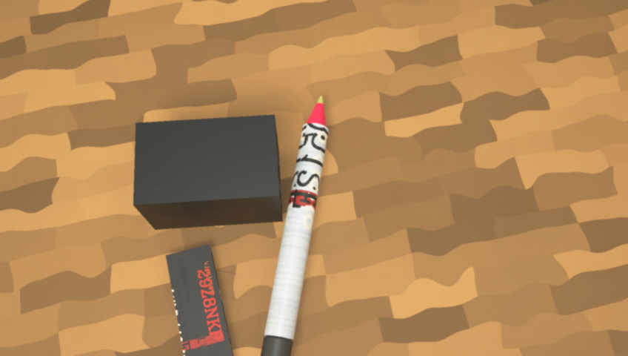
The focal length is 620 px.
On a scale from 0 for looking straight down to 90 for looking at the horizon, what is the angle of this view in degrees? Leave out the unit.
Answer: 20
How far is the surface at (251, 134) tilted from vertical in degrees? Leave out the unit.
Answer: 90
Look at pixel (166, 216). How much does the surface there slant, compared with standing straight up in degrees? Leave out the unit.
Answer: 0
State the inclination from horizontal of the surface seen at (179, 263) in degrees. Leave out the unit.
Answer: 0
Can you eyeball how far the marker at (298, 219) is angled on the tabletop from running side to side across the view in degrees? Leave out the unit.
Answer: 81
